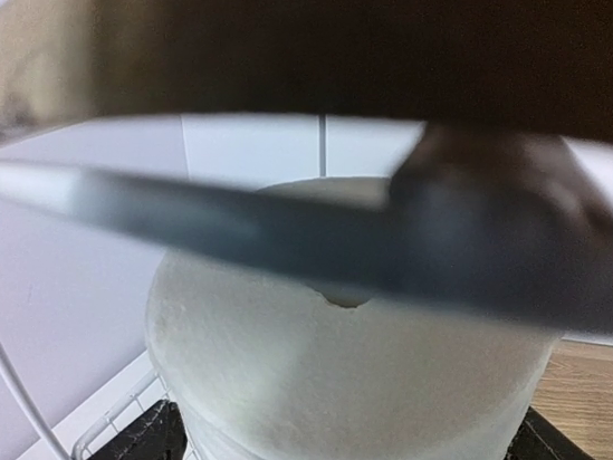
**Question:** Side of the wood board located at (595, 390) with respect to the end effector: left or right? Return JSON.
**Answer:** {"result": "right"}

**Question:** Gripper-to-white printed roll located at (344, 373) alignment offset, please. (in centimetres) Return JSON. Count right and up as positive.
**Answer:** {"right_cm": 0.2, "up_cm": 4.3}

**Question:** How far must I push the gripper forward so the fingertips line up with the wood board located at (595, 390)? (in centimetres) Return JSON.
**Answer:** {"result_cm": 4.9}

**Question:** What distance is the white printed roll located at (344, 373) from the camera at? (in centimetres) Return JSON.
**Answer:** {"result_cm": 5.7}

